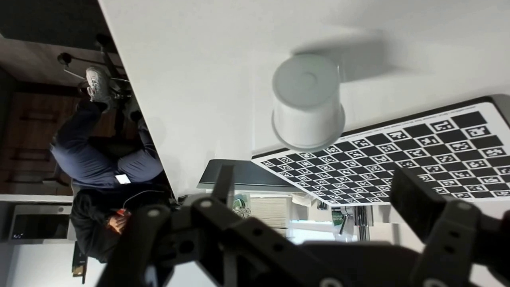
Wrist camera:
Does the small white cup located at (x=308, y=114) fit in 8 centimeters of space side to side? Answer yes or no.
yes
